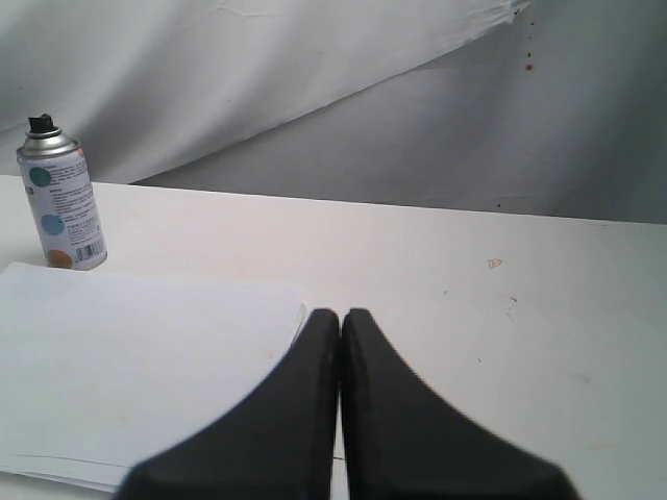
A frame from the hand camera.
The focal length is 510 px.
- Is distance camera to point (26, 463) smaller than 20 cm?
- No
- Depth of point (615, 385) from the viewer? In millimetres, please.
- Around 389 mm
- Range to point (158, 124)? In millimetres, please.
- Around 1041 mm
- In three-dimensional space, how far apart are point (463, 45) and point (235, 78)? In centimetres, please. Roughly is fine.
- Around 42 cm
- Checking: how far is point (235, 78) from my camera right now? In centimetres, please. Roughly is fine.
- Around 97 cm
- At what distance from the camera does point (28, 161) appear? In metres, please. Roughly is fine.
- Around 0.48 m
